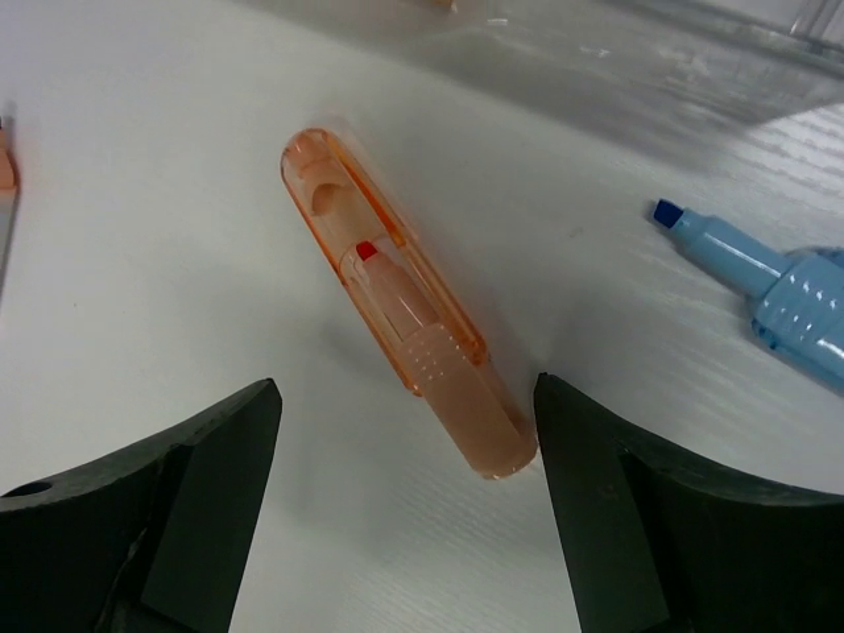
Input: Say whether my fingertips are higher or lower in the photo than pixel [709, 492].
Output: Higher
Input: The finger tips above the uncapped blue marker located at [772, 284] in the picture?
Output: No
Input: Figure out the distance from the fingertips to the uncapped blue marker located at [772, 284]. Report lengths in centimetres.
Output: Roughly 9.4 centimeters
